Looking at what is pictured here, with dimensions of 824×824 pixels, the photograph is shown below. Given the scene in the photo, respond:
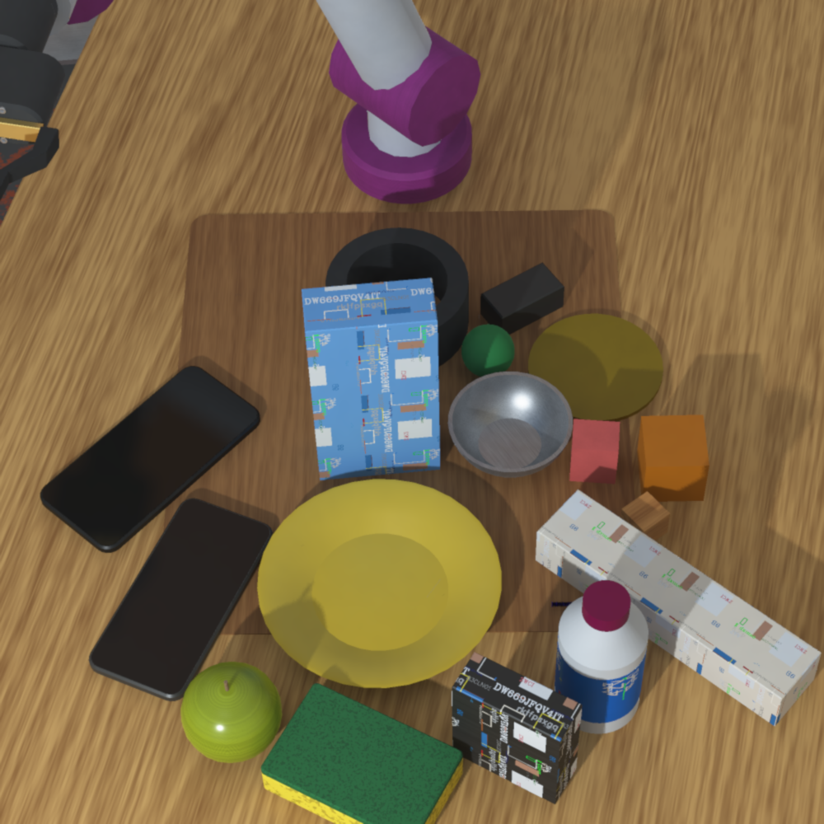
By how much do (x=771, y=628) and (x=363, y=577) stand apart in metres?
0.283

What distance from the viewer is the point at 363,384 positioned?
1393 mm

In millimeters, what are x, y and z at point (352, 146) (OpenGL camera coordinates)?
(-48, 212, -1631)

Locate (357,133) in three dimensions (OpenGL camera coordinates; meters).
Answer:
(-0.044, 0.224, -1.640)

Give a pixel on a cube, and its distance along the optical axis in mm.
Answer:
(647, 516), 1428 mm

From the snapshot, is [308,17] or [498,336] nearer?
[498,336]

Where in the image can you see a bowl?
(510,423)

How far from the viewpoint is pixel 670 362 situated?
1540 millimetres

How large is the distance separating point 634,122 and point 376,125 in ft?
0.743

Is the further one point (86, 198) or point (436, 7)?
point (436, 7)

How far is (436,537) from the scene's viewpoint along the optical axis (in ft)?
4.725

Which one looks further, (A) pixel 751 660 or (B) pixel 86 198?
(B) pixel 86 198

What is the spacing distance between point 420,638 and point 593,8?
64.5 cm

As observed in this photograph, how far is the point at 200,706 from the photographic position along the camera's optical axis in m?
1.312

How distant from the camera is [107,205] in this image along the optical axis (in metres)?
1.646

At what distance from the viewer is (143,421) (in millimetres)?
1506

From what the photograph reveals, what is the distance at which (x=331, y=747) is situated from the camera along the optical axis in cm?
132.3

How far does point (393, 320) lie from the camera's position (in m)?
1.346

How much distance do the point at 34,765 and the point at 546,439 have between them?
43.1cm
